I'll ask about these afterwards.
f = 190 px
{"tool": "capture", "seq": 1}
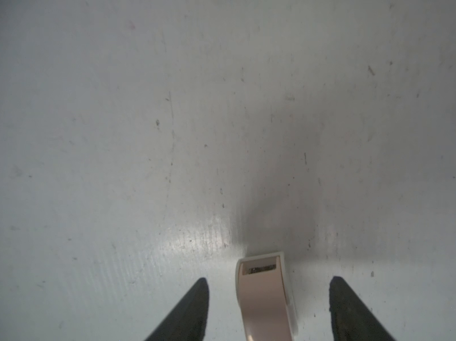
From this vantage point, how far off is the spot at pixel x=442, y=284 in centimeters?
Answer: About 9.4 centimetres from the camera.
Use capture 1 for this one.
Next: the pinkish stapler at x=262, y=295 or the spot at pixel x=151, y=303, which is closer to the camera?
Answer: The closer one is the pinkish stapler at x=262, y=295.
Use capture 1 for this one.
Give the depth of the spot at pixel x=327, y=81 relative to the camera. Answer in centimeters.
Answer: Approximately 9.1 centimetres.
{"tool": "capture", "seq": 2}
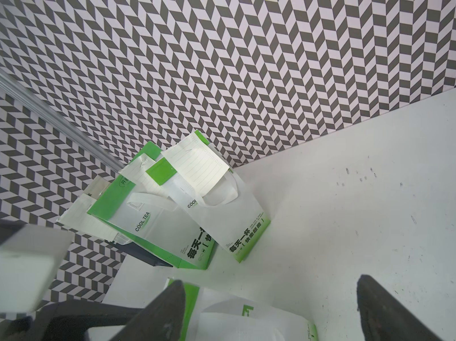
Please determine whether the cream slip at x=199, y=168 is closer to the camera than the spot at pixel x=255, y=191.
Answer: yes
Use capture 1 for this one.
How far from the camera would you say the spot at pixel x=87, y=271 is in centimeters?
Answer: Roughly 13.9 centimetres from the viewpoint.
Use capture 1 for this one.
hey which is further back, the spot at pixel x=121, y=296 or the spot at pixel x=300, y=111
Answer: That would be the spot at pixel x=121, y=296.
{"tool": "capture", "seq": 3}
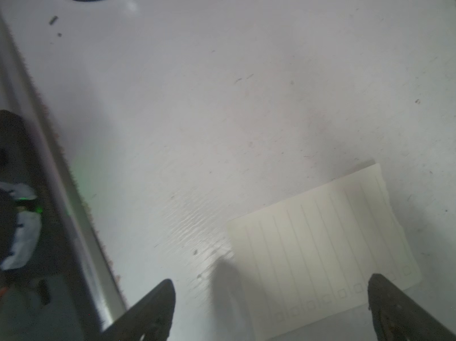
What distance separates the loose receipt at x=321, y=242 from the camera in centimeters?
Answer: Around 11.5 centimetres.
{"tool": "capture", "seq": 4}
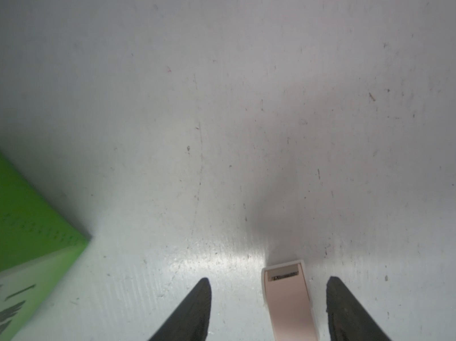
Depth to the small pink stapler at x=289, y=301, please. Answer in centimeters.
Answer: Approximately 10.4 centimetres.
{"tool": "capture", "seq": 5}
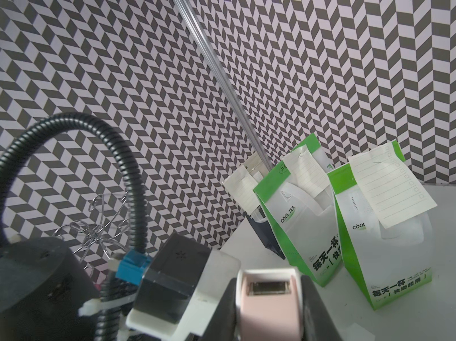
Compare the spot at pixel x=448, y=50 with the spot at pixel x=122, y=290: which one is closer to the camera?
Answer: That's the spot at pixel x=122, y=290.
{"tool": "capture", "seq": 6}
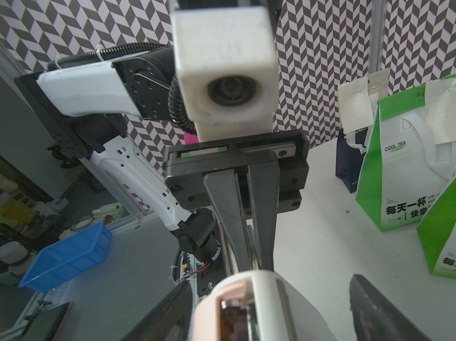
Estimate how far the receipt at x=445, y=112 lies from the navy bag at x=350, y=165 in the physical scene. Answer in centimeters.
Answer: About 20.2 centimetres apart.
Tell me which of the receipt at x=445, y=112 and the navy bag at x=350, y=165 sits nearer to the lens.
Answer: Closer: the receipt
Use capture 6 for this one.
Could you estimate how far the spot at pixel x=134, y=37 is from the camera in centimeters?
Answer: The camera is 53.3 centimetres from the spot at pixel x=134, y=37.
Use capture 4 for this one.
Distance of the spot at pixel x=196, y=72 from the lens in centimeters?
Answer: Estimated at 12.1 centimetres.
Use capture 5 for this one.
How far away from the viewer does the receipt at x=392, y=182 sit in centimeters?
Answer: The depth is 23.6 centimetres.
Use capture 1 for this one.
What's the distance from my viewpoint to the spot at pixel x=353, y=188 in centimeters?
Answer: Close to 9.6 centimetres.
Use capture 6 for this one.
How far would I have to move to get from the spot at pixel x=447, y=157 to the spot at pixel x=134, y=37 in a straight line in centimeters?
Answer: The distance is about 72.6 centimetres.
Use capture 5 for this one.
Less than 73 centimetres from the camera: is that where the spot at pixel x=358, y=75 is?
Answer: yes
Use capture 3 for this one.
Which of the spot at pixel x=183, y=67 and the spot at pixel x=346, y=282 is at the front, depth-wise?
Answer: The spot at pixel x=346, y=282 sits closer.
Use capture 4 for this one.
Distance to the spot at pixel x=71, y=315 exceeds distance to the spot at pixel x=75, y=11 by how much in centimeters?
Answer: 2.2 centimetres farther.
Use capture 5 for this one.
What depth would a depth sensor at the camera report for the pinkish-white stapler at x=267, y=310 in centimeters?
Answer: 7.1 centimetres or so.
